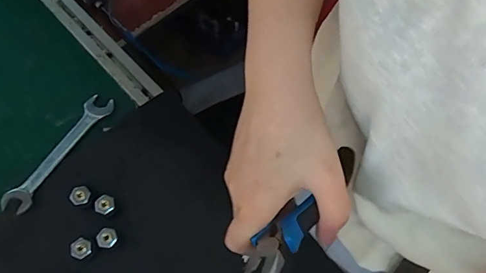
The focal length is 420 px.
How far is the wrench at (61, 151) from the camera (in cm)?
57.0
